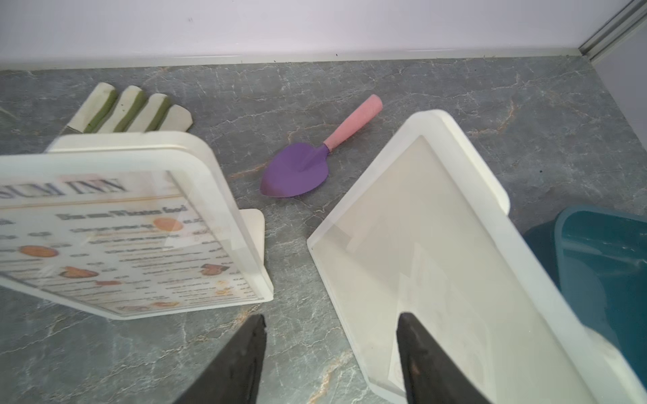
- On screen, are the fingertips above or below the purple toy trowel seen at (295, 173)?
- The fingertips appear below the purple toy trowel seen at (295, 173) in the camera image.
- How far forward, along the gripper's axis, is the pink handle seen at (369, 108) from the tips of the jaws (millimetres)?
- To be level with the pink handle seen at (369, 108), the gripper must still advance 294 millimetres.
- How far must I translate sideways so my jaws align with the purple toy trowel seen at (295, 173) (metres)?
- Lining my fingers up with the purple toy trowel seen at (295, 173) takes a sideways move of 0.043 metres to the left.
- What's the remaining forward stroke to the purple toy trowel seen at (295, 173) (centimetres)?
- The along-axis distance from the fingertips to the purple toy trowel seen at (295, 173) works out to 23.9 centimetres.
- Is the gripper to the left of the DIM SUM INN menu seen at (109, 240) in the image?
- No.
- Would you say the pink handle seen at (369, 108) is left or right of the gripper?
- In this image, the pink handle seen at (369, 108) sits on the gripper's right.
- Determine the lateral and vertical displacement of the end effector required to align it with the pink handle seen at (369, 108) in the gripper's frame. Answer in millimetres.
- The sideways and vertical offset from the gripper's axis to the pink handle seen at (369, 108) is 64 millimetres to the right and 48 millimetres up.
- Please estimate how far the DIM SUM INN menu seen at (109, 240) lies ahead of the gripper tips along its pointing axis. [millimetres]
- The remaining forward travel before the fingers are even with the DIM SUM INN menu seen at (109, 240) is 45 millimetres.
